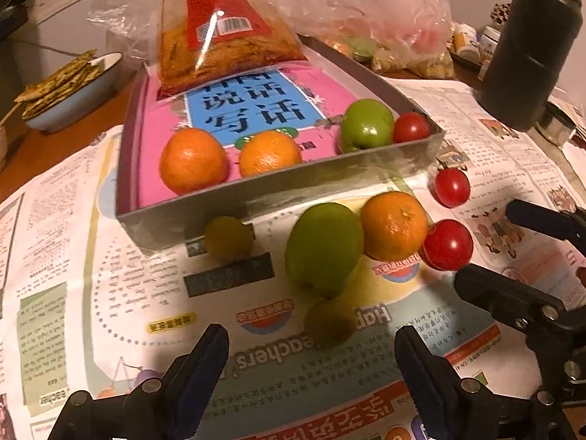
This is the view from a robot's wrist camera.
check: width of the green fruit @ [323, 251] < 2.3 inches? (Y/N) Y
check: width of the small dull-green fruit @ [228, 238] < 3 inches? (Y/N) Y
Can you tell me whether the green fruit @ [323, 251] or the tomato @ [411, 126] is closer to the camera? The green fruit, by the look of it.
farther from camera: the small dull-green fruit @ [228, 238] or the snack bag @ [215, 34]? The snack bag is farther.
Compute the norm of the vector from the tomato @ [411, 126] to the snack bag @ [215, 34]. roughly 9.0 inches
